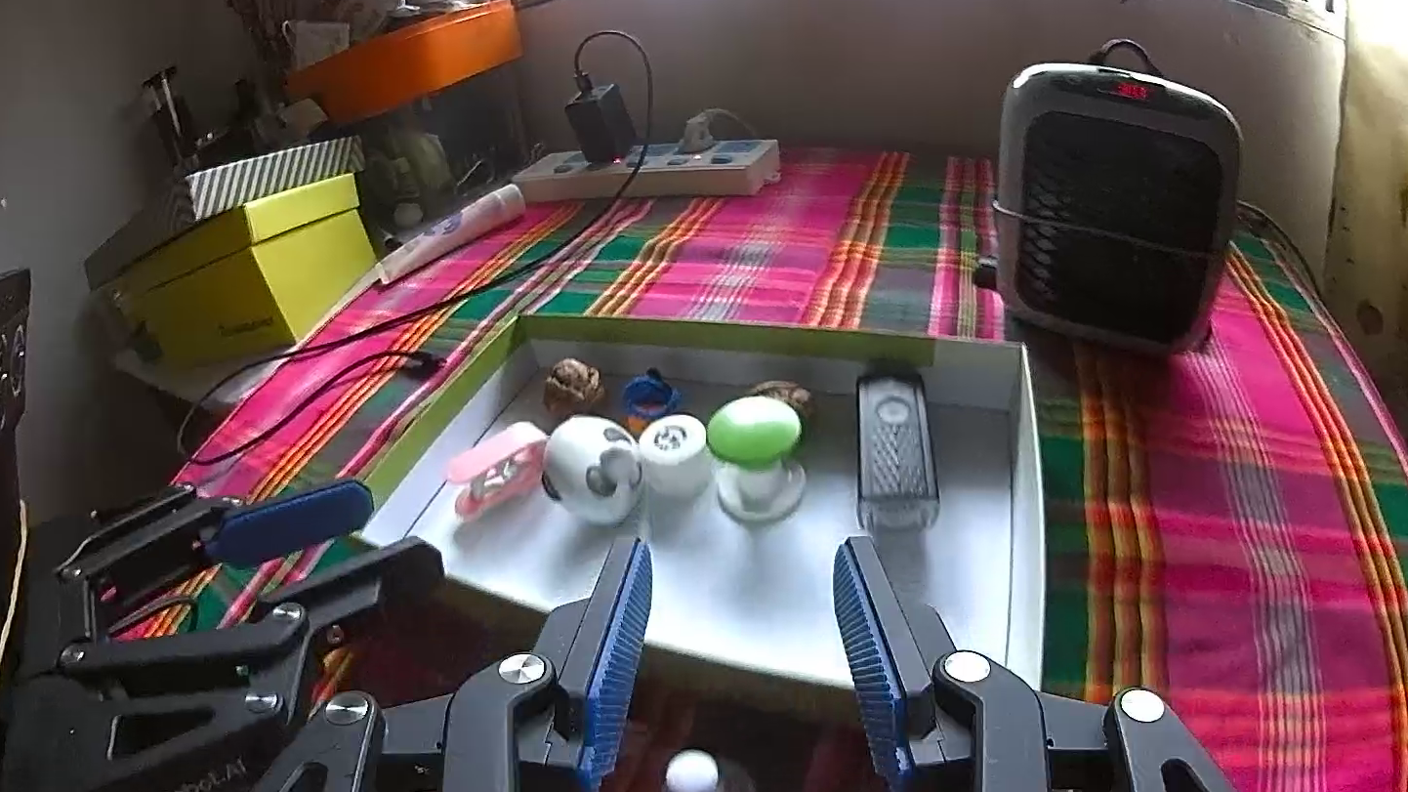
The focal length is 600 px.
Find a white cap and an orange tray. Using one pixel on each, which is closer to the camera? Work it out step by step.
White cap: pixel (676, 453), depth ≈ 22.2 cm
Orange tray: pixel (410, 50), depth ≈ 44.5 cm
Depths: 22.2 < 44.5
Answer: white cap
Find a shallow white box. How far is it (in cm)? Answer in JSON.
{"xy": [1030, 489], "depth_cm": 17.5}
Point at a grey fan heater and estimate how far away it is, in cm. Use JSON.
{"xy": [1113, 196], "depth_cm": 21.1}
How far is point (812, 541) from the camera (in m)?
0.20
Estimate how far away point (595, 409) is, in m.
0.27
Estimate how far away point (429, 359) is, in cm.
33.4
